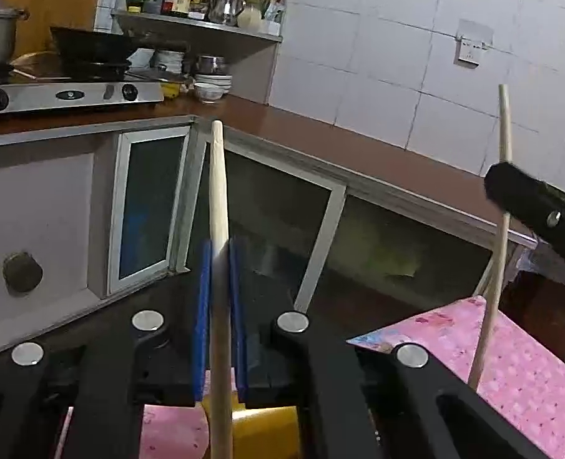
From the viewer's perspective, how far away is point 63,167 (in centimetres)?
90.8

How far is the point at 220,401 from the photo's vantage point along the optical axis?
0.11 metres

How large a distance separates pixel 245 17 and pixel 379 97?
0.64 m

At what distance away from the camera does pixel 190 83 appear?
1.49 meters

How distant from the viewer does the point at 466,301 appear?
1.803 ft

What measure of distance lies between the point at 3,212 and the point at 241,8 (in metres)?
1.21

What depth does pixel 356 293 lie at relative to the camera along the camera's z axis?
3.874 ft

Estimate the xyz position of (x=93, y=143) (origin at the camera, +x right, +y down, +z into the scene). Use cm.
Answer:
(-52.4, -22.8, 96.5)

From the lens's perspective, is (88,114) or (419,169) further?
(419,169)

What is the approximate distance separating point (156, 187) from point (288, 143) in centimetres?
45.2

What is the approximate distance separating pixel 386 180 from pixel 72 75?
3.037 feet

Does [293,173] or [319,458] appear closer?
[319,458]

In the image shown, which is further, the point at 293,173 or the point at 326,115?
the point at 326,115

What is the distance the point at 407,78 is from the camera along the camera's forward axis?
139.5 centimetres

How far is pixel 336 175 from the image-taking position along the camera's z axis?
3.414 feet

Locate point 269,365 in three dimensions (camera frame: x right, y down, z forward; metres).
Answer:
(-0.002, 0.027, 0.075)

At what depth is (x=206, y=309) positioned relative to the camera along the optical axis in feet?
0.28

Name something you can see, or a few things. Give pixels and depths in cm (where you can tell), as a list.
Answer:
- worktop (281,123)
- pale wooden stick (218,192): 13.2 cm
